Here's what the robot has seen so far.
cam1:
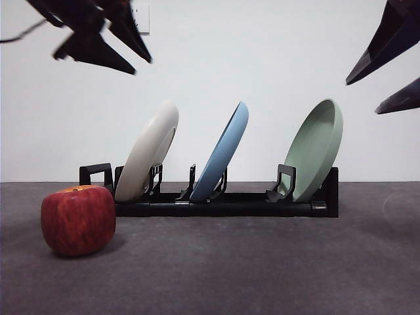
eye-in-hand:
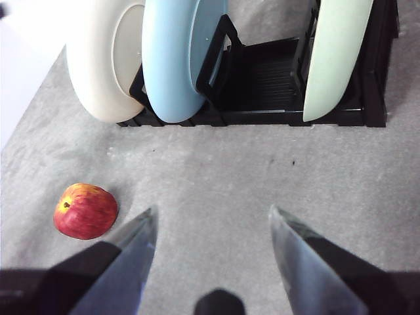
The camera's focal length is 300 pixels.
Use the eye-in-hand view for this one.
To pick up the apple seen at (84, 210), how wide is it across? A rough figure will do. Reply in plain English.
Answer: 74 mm or so.
